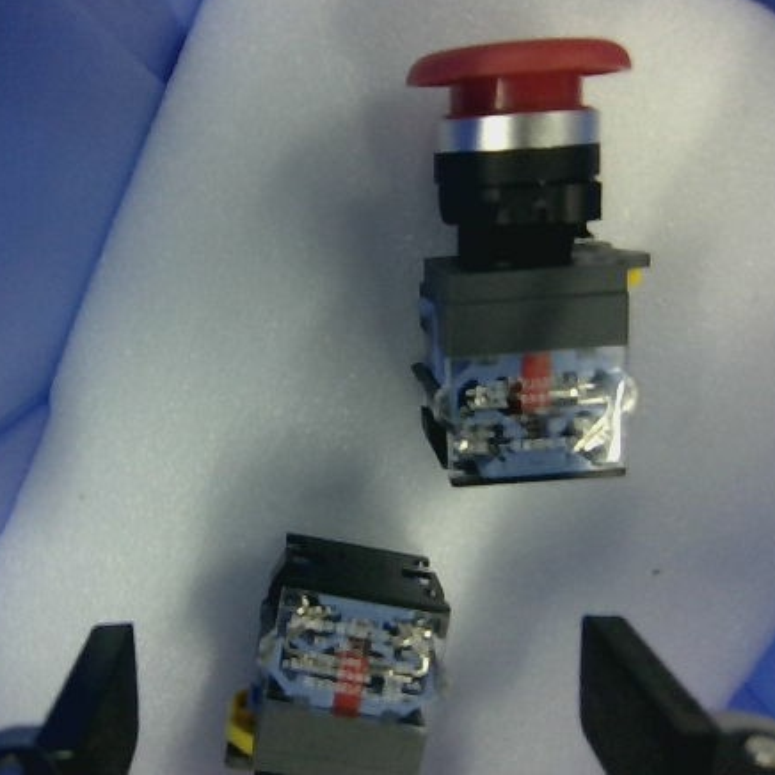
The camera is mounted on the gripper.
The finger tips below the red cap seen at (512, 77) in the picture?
yes
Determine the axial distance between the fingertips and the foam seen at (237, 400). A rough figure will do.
3 cm
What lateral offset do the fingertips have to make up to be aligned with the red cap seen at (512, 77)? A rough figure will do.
3 cm to the right
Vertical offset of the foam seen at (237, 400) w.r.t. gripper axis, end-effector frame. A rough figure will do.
4 cm up
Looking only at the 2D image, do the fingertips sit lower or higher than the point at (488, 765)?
higher
